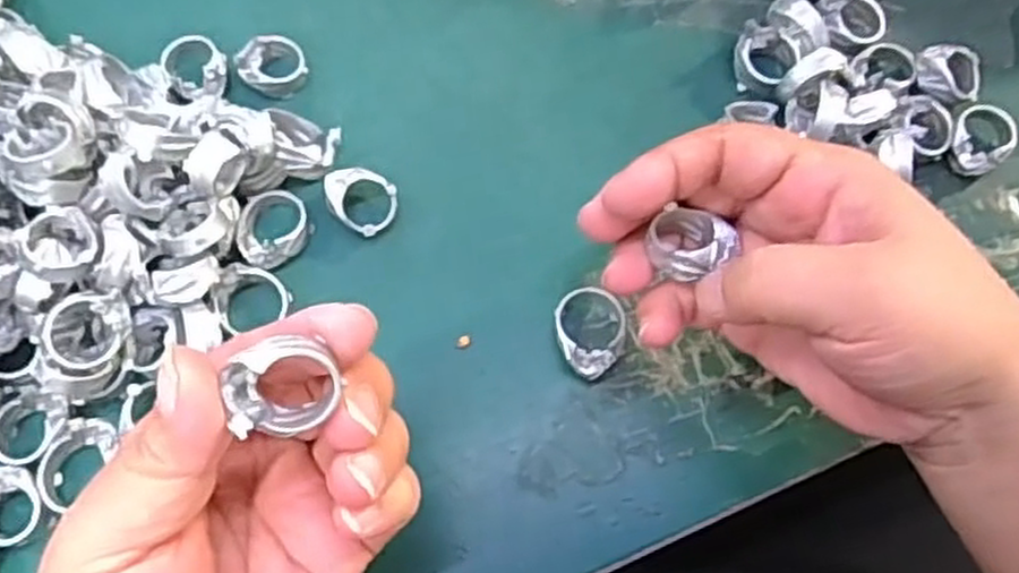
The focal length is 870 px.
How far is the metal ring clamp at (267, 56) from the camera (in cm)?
35.1
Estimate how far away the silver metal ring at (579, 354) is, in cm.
31.9
